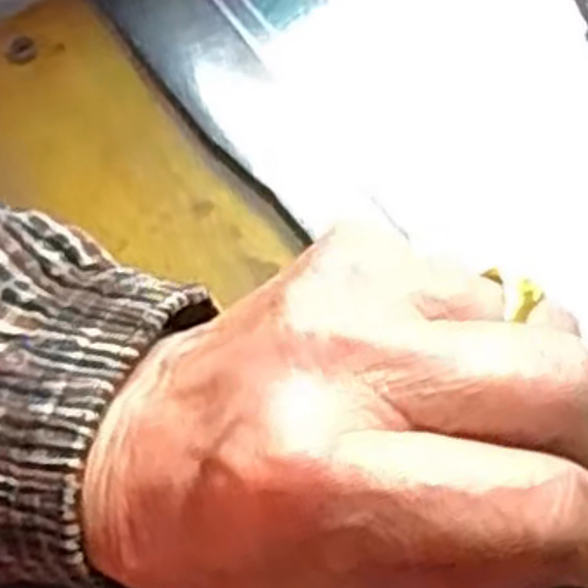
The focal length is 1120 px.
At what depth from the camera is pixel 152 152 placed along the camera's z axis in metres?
0.31

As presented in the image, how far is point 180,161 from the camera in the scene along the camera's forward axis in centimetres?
30.7

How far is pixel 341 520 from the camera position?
182 mm

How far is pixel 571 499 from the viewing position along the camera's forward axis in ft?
0.60

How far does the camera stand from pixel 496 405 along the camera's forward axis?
0.19 m

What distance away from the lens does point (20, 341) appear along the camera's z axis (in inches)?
9.52

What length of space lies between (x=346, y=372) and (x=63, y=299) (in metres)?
0.09

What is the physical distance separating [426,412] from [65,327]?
90mm

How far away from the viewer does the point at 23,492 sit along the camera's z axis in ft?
0.75

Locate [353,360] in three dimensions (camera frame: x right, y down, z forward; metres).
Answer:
(0.010, 0.011, 0.191)

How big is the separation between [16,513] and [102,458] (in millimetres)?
22

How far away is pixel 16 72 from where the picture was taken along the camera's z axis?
323mm

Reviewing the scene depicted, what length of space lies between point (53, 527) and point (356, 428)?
0.07 meters

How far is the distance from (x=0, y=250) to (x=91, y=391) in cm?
4.2

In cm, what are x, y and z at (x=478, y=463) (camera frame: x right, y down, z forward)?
(3.1, 2.8, 18.7)

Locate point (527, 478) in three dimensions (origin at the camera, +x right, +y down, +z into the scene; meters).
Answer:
(0.039, 0.031, 0.185)

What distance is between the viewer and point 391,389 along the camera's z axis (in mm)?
191
